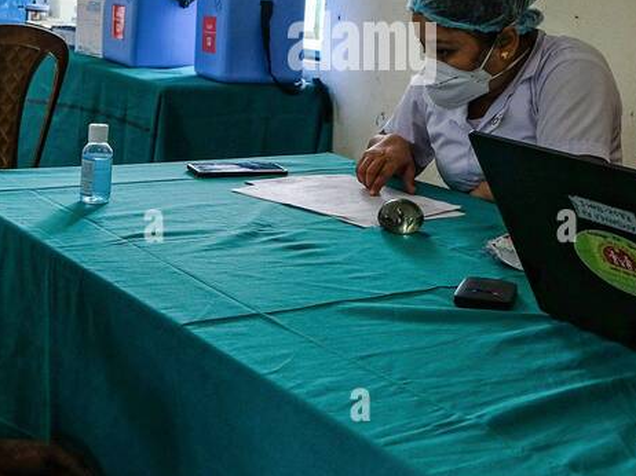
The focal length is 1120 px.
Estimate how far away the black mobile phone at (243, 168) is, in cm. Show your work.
Opposite edges: (186, 168), (285, 169)
Actual size across the view ≈ 21.8 cm
Apparent size = sqrt((285 - 186)^2 + (169 - 168)^2) = 99 px
Depth = focal length * actual size / apparent size = 1120 * 21.8 / 99 = 246.6 cm
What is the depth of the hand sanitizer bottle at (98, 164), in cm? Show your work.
Opposite edges: (98, 123), (95, 205)
Actual size across the view ≈ 15.3 cm
Apparent size = sqrt((98 - 95)^2 + (205 - 123)^2) = 82 px
Depth = focal length * actual size / apparent size = 1120 * 15.3 / 82 = 209.0 cm
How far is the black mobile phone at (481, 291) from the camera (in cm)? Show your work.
Opposite edges: (454, 291), (518, 296)
Actual size across the view ≈ 8.8 cm
Apparent size = sqrt((518 - 454)^2 + (296 - 291)^2) = 64 px
Depth = focal length * actual size / apparent size = 1120 * 8.8 / 64 = 154.0 cm
